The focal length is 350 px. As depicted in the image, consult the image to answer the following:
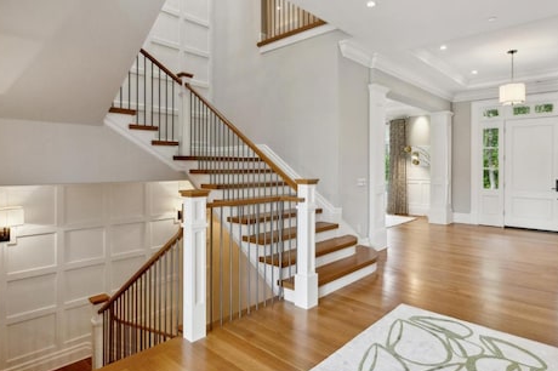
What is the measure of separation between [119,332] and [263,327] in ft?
6.99

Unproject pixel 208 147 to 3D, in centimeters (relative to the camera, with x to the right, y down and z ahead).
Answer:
(-104, -59, 546)

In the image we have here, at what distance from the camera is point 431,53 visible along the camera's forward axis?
524 centimetres

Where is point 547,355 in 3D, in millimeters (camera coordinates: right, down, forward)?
(1847, 1165, 2334)

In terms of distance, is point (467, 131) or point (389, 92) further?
point (467, 131)

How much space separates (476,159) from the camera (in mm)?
7080

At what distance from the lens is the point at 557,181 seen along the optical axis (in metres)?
6.09

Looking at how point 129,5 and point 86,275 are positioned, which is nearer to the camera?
point 129,5

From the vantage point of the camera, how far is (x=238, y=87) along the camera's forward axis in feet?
19.9

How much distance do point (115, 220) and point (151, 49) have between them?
2810mm

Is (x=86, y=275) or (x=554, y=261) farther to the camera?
(x=86, y=275)

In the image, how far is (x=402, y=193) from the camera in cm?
917

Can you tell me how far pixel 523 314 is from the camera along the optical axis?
297 centimetres

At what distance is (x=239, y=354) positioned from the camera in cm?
257

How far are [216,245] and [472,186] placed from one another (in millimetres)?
5394

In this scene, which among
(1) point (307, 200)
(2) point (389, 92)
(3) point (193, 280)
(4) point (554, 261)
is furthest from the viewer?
(2) point (389, 92)

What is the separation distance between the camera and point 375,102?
5.03 meters

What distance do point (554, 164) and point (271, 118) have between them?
5332mm

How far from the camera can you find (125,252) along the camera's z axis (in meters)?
5.96

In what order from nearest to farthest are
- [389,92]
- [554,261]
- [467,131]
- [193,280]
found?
[193,280]
[554,261]
[389,92]
[467,131]

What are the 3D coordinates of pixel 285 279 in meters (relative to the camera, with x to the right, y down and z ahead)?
(0.09, 0.92, 3.58)

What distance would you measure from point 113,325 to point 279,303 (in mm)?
2193

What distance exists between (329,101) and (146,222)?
3.66 meters
